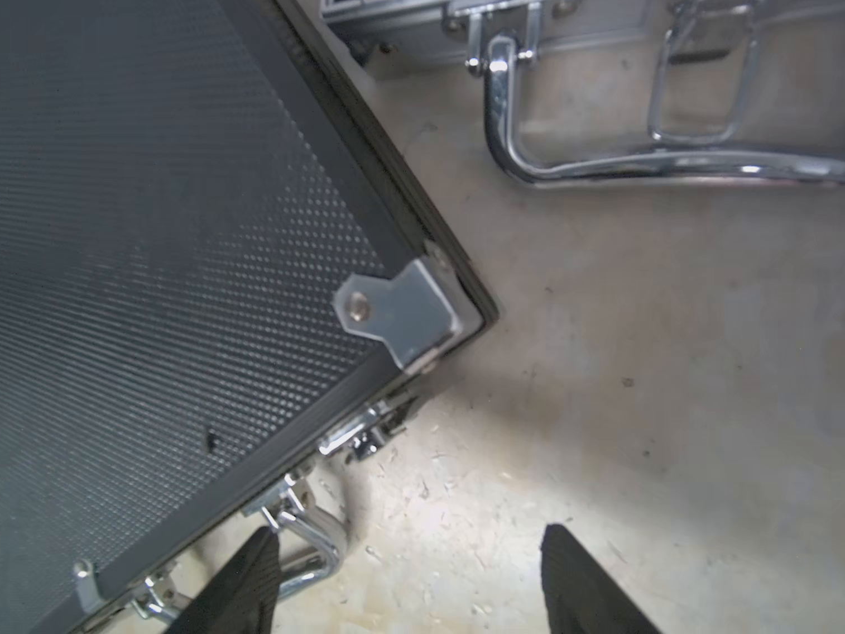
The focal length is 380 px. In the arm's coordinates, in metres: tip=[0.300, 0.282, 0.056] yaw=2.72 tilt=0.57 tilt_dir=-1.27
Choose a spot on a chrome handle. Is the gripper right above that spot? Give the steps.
Chrome handle: at (679, 165)
Spot straight below the gripper: (463, 459)
Gap right in the picture ≈ 0.062 m
Gap up in the picture ≈ 0.089 m
Picture right, in the arm's axes = (cos(yaw), sin(yaw)) = (cos(2.72), sin(2.72)) = (-0.912, 0.409)
Picture up, in the arm's axes = (-sin(yaw), cos(yaw)) = (-0.409, -0.912)
Move = gap right * picture right + gap up * picture up = 0.062 * (-0.912, 0.409) + 0.089 * (-0.409, -0.912) = (-0.093, -0.056) m
Goal = tip + move = (0.300, 0.282) + (-0.093, -0.056) = (0.207, 0.226) m
Distance to move = sqrt((-0.093)^2 + (-0.056)^2) = 0.109 m
Lined up (within 0.02 m)? 0.109 >= 0.02, so no
